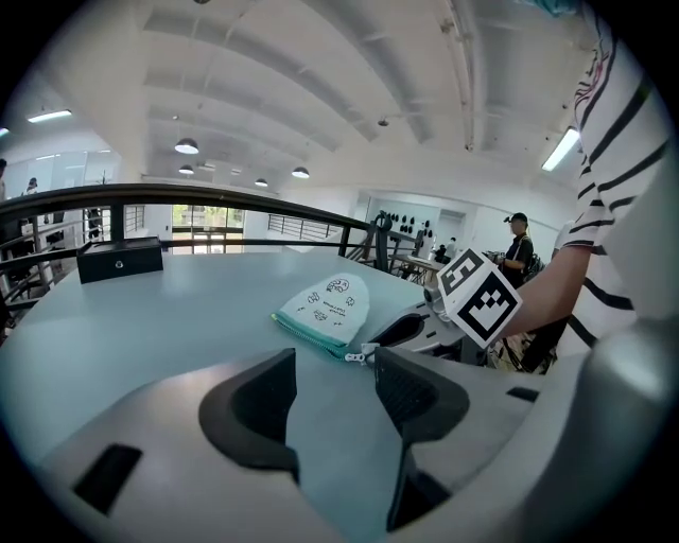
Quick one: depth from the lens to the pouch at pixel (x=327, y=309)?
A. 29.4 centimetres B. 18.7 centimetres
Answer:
A
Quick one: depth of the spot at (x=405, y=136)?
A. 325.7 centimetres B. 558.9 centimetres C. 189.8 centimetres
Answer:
A
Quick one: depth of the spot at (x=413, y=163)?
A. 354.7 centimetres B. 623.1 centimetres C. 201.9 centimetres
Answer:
A
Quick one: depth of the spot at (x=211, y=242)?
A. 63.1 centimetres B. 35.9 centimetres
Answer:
A
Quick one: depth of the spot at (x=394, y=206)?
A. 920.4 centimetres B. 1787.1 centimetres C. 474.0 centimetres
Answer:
C
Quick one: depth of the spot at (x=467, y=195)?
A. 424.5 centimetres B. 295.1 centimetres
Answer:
B
